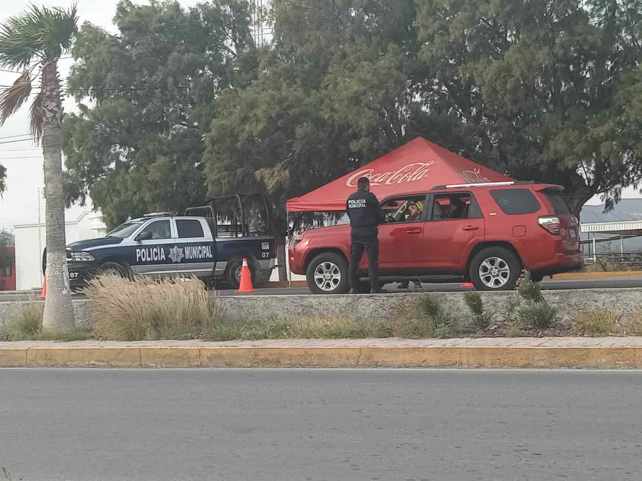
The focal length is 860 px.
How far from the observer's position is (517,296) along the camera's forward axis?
435 inches

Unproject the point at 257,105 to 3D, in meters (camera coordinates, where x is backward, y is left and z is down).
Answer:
(-25.69, 1.89, -4.04)

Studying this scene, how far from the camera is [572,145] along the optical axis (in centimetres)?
2369

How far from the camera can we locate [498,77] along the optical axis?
23.7 meters

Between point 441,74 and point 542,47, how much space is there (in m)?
3.61

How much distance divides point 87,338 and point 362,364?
4.51 meters

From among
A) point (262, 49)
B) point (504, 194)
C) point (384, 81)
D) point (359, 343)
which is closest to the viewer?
point (359, 343)

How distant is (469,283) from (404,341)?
510 cm

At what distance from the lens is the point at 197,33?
30734 mm

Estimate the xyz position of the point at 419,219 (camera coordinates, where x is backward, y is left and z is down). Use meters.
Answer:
(-13.59, -1.56, -0.33)

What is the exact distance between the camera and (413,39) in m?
27.8

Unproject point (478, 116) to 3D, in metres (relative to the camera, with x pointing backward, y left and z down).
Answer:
(-27.02, -4.97, -3.91)

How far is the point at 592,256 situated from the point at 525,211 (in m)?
18.3

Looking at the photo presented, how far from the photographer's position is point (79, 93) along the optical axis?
102 feet

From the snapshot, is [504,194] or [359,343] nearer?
[359,343]

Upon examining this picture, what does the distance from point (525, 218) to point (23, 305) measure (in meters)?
7.81

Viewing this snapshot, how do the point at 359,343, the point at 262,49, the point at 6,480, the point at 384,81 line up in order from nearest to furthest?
the point at 6,480, the point at 359,343, the point at 384,81, the point at 262,49

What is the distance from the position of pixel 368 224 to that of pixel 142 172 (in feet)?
59.5

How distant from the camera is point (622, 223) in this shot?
117 feet

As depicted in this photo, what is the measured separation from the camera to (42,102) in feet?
43.0

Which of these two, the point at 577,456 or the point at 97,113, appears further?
the point at 97,113

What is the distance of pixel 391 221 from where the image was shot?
13867 mm

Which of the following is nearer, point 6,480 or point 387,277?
point 6,480
